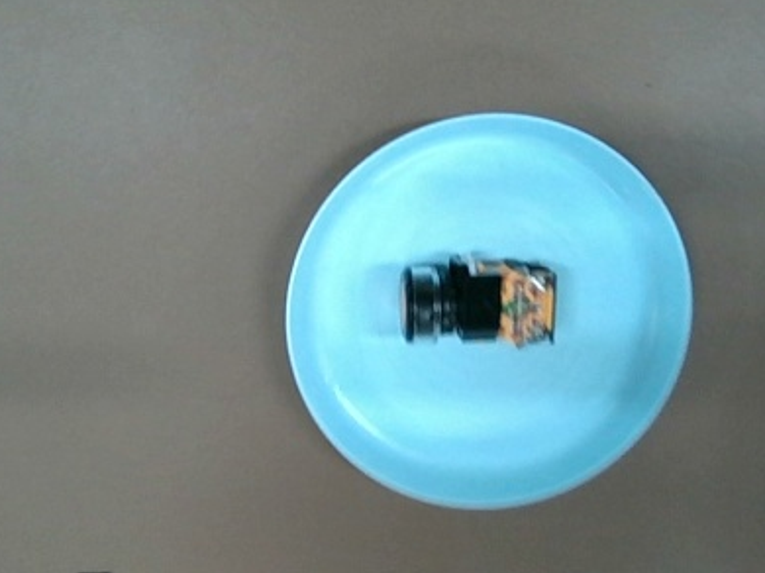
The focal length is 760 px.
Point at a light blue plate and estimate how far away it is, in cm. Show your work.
Pixel: (495, 424)
Opposite edges: (287, 311), (691, 311)
Span in pixels = 691 - 287 = 404 px
Physical span ≈ 18.6 cm
Distance = focal length × physical span / span in pixels = 760 × 18.6 / 404 = 35.0 cm
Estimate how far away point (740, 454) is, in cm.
39.0
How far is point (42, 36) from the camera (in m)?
0.327
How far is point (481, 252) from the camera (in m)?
0.354
